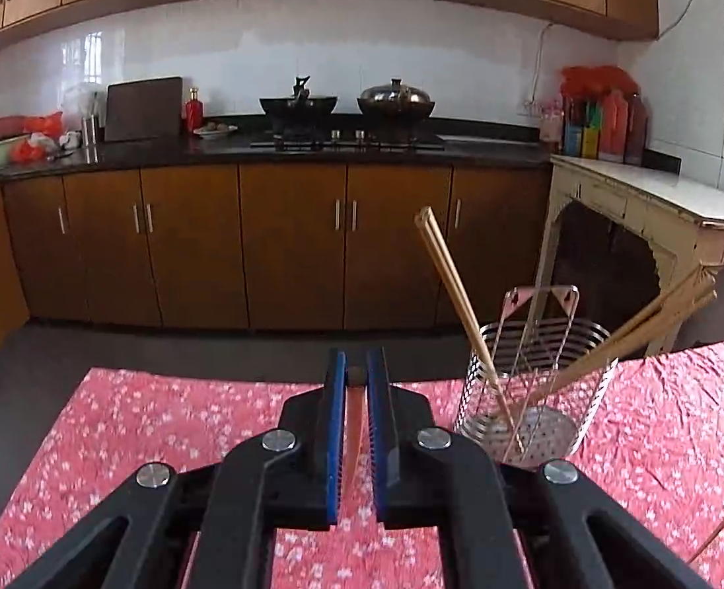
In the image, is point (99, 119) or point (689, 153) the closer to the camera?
point (689, 153)

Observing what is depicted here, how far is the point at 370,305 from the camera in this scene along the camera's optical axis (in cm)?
158.7

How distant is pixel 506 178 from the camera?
1387mm

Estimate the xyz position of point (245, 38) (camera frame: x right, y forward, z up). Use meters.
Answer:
(-0.534, 1.535, 1.154)

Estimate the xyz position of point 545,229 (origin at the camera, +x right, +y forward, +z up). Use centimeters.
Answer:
(70.7, 144.1, 23.7)

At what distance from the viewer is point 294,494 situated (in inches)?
2.78

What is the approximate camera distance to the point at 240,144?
1409mm

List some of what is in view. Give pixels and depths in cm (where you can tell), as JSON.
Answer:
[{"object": "metal utensil holder", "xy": [538, 384]}, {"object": "red floral tablecloth", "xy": [161, 424], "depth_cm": 38.6}, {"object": "stove", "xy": [353, 139], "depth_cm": 143.9}, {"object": "thin chopstick", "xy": [357, 437]}]

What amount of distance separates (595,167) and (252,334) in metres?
1.444

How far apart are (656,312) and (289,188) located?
1.221m

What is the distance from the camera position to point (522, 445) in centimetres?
37.4

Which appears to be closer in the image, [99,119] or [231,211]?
[231,211]

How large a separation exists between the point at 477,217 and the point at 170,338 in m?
1.317

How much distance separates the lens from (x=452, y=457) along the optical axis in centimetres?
7.4

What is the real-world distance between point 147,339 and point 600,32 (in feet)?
8.702

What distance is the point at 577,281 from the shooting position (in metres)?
1.230

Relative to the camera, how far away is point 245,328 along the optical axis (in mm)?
1590

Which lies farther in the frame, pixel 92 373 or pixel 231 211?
pixel 231 211
